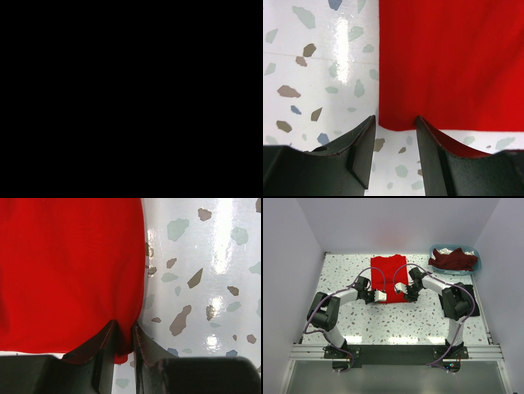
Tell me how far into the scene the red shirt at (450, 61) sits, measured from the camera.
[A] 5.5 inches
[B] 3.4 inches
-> [A] 5.5 inches
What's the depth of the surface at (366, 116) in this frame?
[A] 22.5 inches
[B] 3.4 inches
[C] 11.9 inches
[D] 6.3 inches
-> [D] 6.3 inches
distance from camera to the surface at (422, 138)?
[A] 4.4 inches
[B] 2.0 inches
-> [A] 4.4 inches
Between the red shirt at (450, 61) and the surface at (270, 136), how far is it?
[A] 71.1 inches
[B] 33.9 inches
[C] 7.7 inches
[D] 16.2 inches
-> [C] 7.7 inches
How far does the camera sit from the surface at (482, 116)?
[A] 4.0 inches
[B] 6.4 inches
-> [B] 6.4 inches
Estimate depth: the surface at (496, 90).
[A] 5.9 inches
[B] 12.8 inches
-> [A] 5.9 inches
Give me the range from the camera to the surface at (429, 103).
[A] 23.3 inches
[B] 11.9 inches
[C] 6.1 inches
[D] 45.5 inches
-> [C] 6.1 inches
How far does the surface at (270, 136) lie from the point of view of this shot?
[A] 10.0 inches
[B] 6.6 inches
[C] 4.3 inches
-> [B] 6.6 inches
